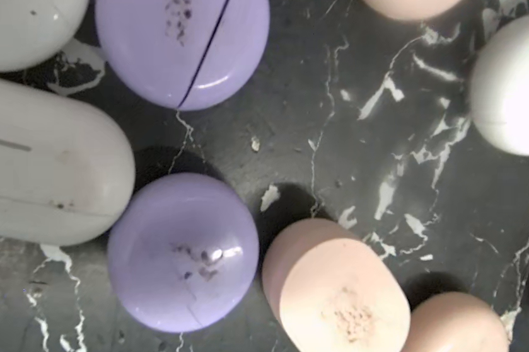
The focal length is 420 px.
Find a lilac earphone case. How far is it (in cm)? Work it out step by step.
Position in the image: (183, 250)
Edge pixels: (138, 322), (228, 186)
Apparent size = √((228 − 138)² + (322 − 186)²) = 163 px
Physical size ≈ 4.9 cm
Distance = focal length × physical size ÷ apparent size = 420 × 4.9 ÷ 163 = 12.6 cm
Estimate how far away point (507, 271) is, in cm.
19.6
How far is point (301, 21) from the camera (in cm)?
14.5
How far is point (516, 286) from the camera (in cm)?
20.0
